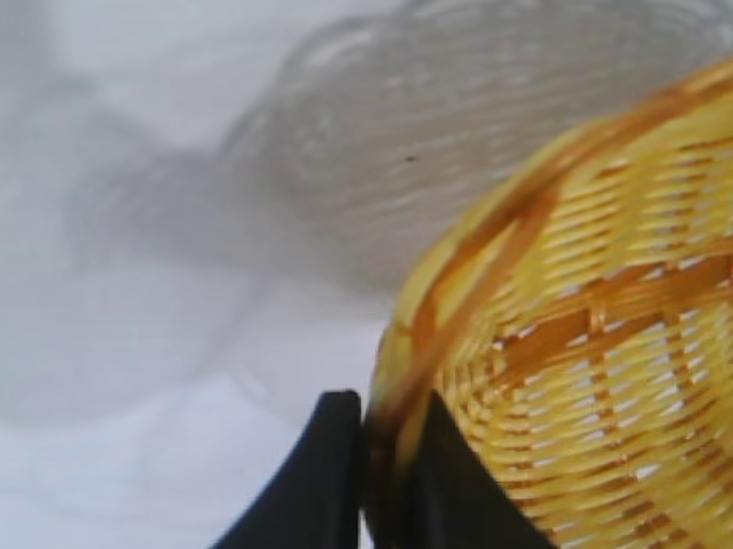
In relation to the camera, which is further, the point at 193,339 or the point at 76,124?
the point at 193,339

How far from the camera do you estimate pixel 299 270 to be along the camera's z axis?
209mm

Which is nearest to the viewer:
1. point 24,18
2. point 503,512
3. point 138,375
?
point 503,512

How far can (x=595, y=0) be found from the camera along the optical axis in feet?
0.712

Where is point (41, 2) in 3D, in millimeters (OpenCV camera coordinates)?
(-67, -56, 170)

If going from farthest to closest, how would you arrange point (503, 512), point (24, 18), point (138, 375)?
point (138, 375), point (24, 18), point (503, 512)

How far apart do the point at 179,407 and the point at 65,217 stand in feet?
0.185

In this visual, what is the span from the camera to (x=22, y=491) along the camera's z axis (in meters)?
0.200

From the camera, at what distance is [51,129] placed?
0.583 ft

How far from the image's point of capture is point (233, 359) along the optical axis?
8.27 inches

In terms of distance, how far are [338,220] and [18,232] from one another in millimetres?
75

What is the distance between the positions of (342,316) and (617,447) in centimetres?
7.7

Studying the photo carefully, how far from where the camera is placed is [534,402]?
0.174 metres

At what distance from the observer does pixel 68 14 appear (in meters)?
0.172

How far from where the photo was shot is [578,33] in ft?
0.715

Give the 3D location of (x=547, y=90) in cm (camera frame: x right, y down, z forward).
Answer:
(4.9, -5.0, 22.0)

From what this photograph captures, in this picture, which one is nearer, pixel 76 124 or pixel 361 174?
pixel 76 124

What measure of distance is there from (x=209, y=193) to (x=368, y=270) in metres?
0.047

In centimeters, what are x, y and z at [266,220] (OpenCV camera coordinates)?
(-2.5, -1.3, 20.2)

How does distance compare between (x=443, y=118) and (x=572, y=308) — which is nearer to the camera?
(x=572, y=308)

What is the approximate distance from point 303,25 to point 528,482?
0.378ft

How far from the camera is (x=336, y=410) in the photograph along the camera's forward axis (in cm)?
11.2

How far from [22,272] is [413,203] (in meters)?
0.097
